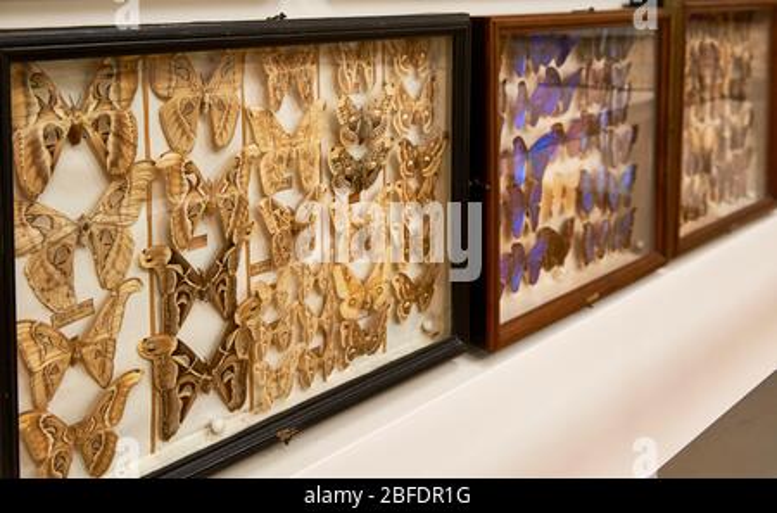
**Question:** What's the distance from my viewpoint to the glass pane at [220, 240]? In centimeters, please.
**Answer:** 145.0cm.

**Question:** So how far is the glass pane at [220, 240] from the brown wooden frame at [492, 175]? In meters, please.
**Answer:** 0.431m.

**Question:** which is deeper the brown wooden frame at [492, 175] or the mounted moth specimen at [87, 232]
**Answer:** The brown wooden frame.

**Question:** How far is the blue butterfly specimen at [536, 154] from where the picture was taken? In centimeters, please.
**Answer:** 185.7cm.

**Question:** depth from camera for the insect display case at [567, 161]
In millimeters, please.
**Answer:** 1936mm.

